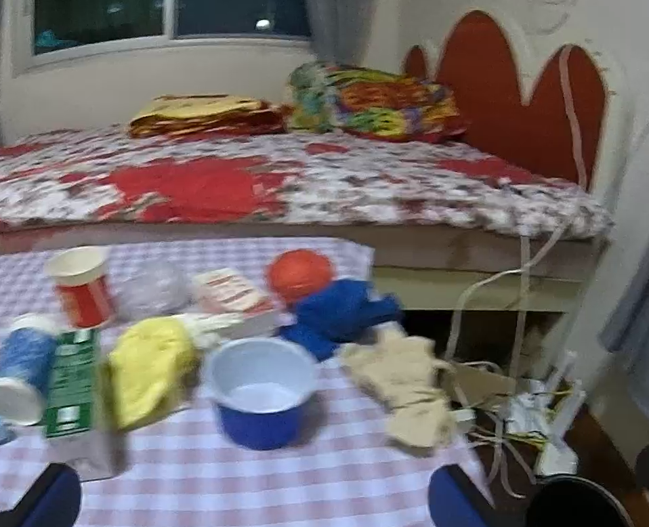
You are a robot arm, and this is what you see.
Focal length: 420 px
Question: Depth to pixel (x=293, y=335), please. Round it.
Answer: 41cm, roughly.

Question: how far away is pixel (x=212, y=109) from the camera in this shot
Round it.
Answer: Looks like 124cm.

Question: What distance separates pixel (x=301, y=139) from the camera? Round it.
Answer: I'd estimate 122cm.

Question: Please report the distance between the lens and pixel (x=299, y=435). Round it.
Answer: It's about 30cm away.

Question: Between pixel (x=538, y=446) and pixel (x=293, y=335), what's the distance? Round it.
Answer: That's roughly 78cm.

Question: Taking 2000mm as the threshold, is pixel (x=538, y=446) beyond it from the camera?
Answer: No

